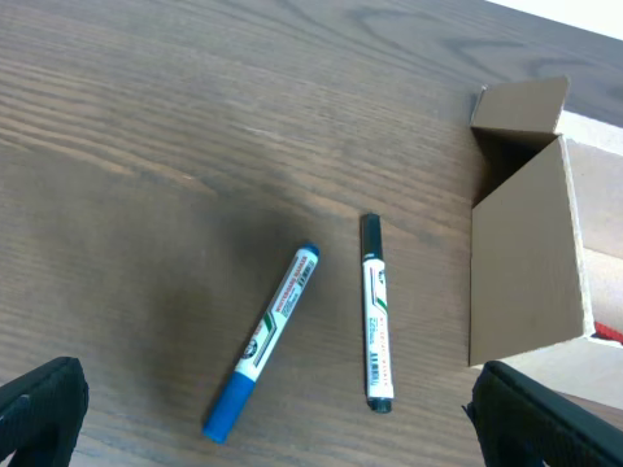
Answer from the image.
Q1. Scanning the gripper left-to-right across the camera view, does it line up with the black cap at <370, 222> before or after crossing where it is now?
A1. After

Q2. Relative to the gripper in the camera image, which side does the black cap at <370, 222> occupy, left or right?
A2. Right

